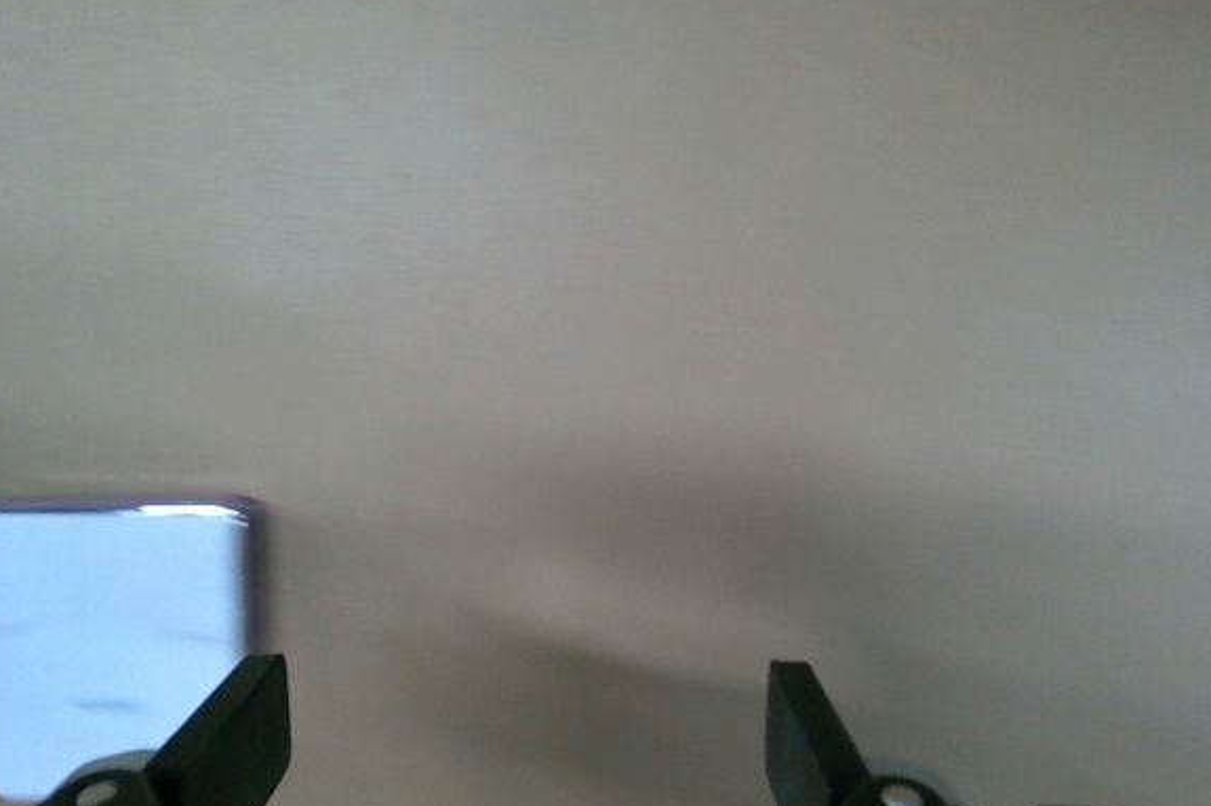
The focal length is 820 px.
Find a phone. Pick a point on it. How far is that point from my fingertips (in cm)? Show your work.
Where the fingertips would meet: pixel (537, 680), depth ≈ 16.4 cm
Phone: pixel (114, 607), depth ≈ 23.2 cm
Ahead = object depth - fingertip depth = 23.2 - 16.4 = 6.8 cm
Right of the fingertips ≈ -12.6 cm
Down from the fingertips ≈ 0.4 cm
Distance = sqrt(ahead^2 + right^2 + down^2) = sqrt(6.8^2 + (-12.6)^2 + 0.4^2) = 14.3 cm
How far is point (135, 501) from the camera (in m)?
0.24
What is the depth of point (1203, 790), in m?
0.24
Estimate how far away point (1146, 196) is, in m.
0.23
